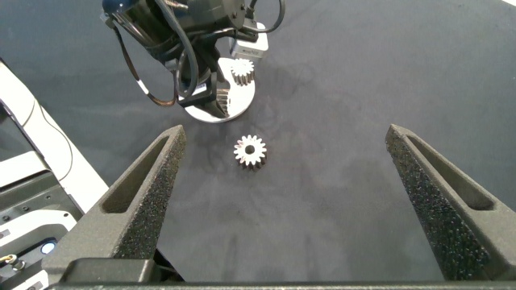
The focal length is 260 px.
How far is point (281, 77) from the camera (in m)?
0.486
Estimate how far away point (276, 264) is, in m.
0.368
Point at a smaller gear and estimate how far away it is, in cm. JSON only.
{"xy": [251, 150], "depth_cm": 42.9}
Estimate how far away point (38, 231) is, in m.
0.410
